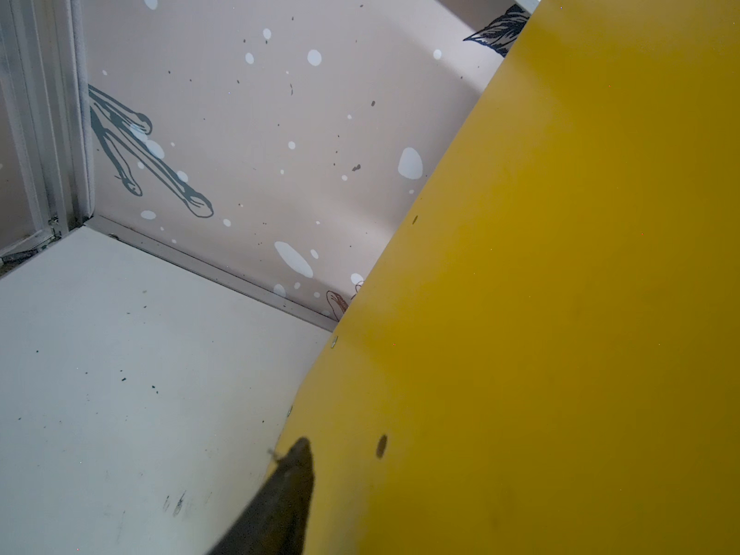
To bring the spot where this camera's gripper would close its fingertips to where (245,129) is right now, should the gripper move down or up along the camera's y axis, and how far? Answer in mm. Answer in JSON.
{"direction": "up", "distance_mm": 200}

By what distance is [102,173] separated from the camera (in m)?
0.405

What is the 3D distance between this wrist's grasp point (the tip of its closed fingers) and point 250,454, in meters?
0.282

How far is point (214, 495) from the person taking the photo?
11.47 inches

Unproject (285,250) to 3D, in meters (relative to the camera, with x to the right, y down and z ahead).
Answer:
(-0.113, -0.035, 0.440)

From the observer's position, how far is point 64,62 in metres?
0.323

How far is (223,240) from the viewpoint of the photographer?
44.1cm

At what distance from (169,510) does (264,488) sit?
275mm

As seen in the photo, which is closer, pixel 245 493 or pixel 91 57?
pixel 245 493

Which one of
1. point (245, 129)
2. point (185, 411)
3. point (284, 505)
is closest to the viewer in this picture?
point (284, 505)

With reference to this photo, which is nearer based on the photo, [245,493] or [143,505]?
[143,505]

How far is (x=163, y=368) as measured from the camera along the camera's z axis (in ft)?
1.111

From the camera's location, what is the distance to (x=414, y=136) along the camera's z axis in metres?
0.331

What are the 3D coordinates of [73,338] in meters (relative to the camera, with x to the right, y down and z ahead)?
(-0.278, 0.054, 0.324)

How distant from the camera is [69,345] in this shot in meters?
0.319

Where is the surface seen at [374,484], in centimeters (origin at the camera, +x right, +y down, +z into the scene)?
(0.2, 5.6, 9.2)

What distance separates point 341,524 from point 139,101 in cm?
42.0

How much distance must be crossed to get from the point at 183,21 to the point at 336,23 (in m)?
0.142

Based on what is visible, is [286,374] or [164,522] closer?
[164,522]

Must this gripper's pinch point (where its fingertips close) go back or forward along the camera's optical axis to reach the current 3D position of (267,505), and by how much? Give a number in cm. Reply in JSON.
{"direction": "back", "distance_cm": 2.4}

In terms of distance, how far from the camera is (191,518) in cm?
27.7

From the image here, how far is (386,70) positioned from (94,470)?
1.333 feet

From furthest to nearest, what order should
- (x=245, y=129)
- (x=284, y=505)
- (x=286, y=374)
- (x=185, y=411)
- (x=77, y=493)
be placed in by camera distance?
(x=286, y=374) > (x=245, y=129) > (x=185, y=411) > (x=77, y=493) > (x=284, y=505)

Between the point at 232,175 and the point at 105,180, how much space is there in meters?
0.163

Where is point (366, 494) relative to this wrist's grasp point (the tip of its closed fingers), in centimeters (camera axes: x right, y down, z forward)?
(-0.8, 1.1, -0.2)

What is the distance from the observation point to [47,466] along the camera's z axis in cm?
26.4

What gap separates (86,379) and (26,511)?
9.3 centimetres
